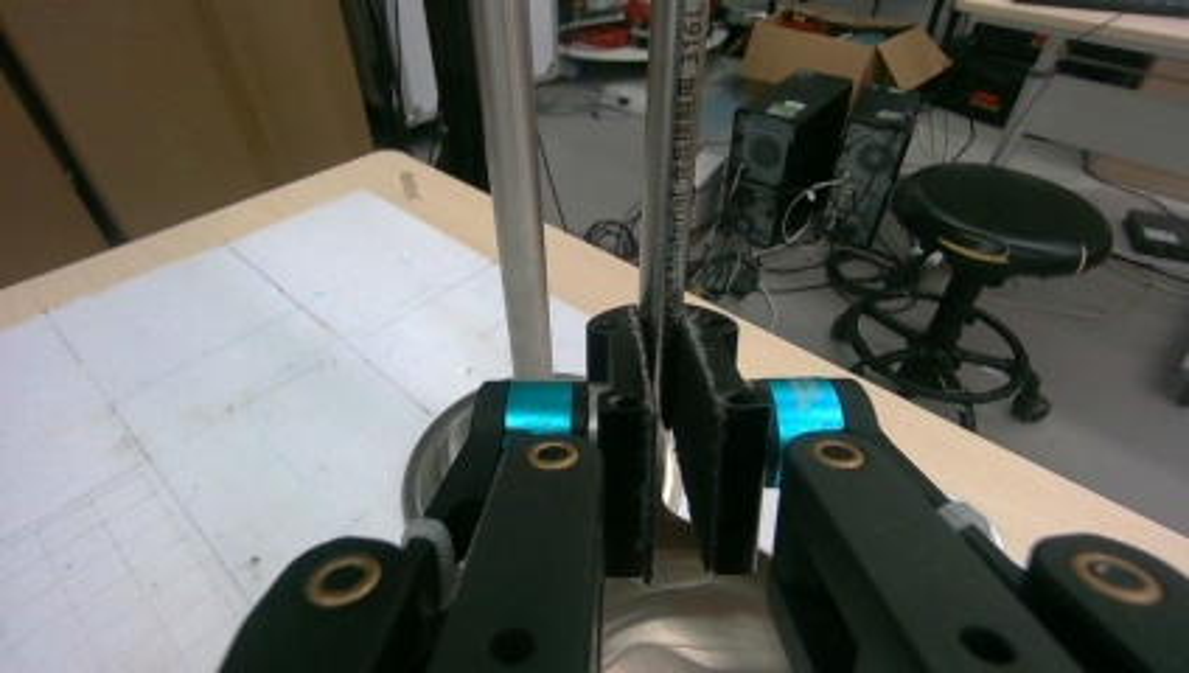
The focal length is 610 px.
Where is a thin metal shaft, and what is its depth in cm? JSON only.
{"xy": [506, 74], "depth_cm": 18.8}
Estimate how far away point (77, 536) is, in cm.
29.9
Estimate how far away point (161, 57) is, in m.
1.407
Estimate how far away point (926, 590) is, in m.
0.050
